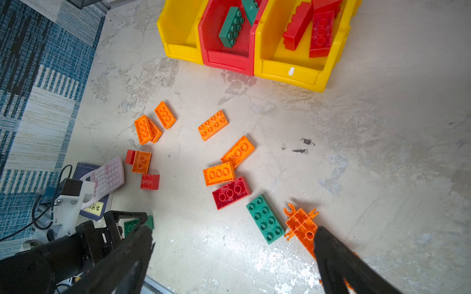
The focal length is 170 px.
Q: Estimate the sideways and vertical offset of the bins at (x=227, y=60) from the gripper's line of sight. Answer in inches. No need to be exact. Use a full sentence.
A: Lining up the fingers on the bins at (x=227, y=60) means moving them 0 in to the left and 3 in up.
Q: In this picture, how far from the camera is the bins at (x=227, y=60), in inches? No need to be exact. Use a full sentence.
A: The bins at (x=227, y=60) appear at a camera distance of 13 in.
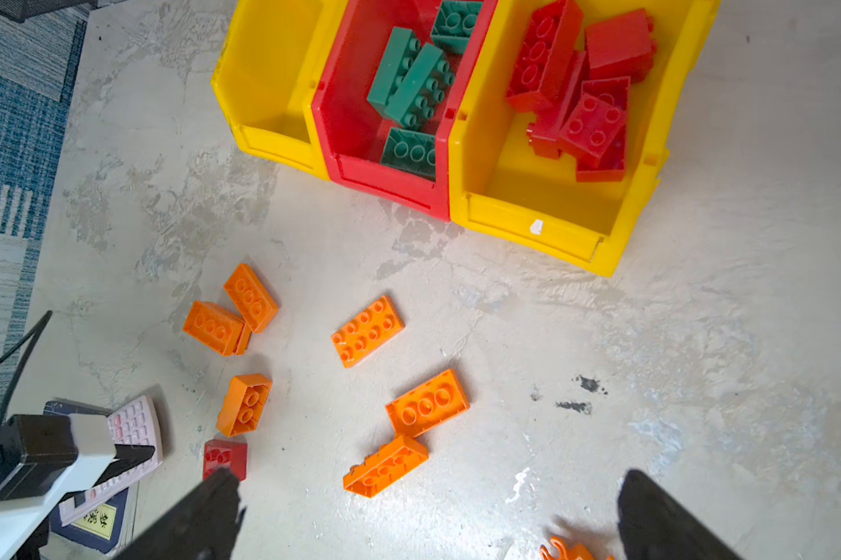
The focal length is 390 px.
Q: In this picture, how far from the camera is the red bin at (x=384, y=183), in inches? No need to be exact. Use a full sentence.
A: The red bin at (x=384, y=183) appears at a camera distance of 12 in.
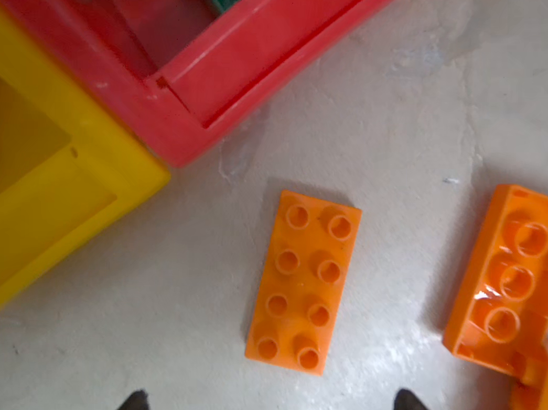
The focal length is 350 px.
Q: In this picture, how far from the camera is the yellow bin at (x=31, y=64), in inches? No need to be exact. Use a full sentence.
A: The yellow bin appears at a camera distance of 3 in.
